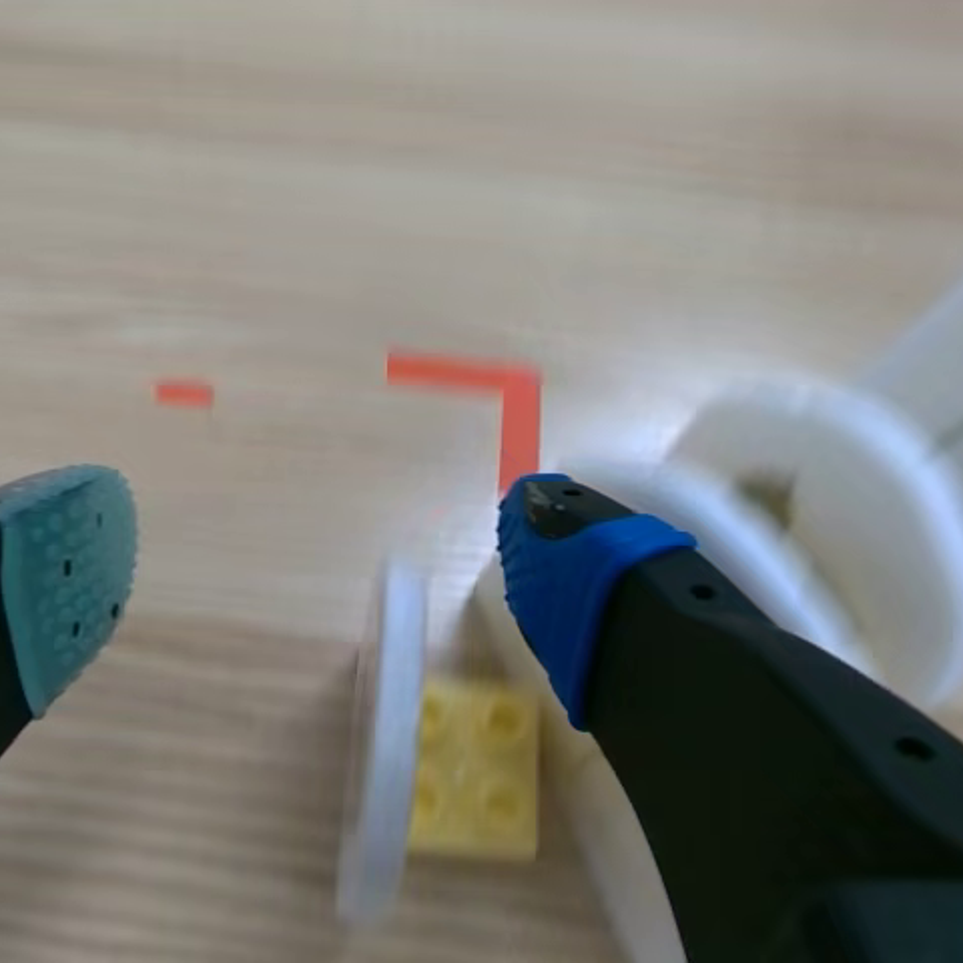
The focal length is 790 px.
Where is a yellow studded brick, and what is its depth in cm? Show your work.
Location: (480, 765)
Opposite edges: (471, 859), (484, 679)
Span in the image = sqrt((484 - 471)^2 + (859 - 679)^2) = 180 px
True span ≈ 3.8 cm
Depth = focal length * true span / span in the image = 790 * 3.8 / 180 = 16.7 cm
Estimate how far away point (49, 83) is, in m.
0.26
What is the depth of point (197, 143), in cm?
25.0
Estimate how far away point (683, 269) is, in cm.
24.0
